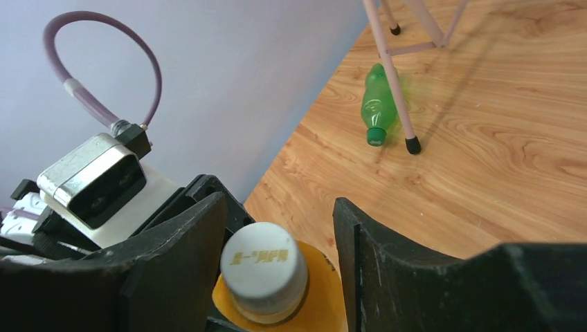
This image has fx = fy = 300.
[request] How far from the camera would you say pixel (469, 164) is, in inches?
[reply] 15.1 inches.
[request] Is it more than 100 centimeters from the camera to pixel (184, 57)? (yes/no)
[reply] No.
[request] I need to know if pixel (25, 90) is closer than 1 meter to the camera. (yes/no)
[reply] Yes.
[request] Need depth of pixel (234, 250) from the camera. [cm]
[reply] 10.8 centimeters.
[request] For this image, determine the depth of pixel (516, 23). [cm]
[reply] 43.1 centimeters.
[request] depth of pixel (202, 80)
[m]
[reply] 0.696 meters.
